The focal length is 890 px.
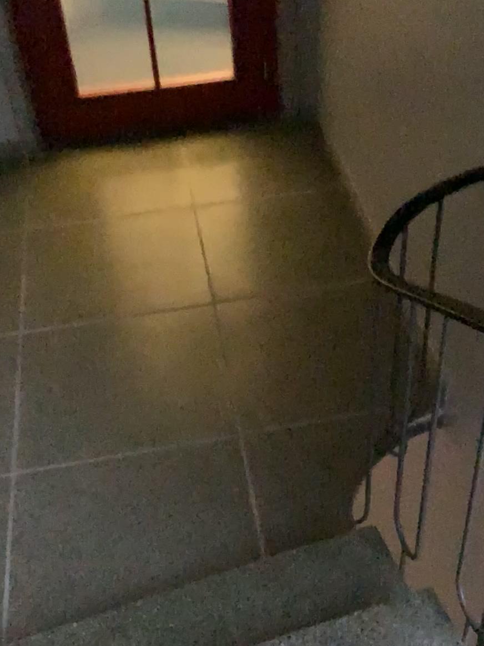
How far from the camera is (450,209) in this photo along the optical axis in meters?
2.49

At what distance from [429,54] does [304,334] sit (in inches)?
45.0

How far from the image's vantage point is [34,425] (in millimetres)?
2979

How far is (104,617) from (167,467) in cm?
59

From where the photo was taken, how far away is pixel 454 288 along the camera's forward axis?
250cm

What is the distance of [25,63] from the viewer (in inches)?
160

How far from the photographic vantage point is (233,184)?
4006 millimetres

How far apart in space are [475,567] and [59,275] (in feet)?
6.29

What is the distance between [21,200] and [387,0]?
1.96m

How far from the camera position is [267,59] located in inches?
167

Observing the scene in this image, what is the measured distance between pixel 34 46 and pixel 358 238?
175 cm

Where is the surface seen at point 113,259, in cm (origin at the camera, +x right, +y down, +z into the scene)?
(-52, -26, 364)

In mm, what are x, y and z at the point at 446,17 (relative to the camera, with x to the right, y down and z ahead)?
(530, -793, 2284)

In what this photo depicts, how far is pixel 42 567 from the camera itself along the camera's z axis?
2.57 m

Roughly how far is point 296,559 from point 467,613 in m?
0.79

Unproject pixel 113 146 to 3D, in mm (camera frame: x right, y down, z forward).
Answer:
(-621, -852, 4314)

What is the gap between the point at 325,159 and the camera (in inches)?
160

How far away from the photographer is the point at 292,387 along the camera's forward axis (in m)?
3.03
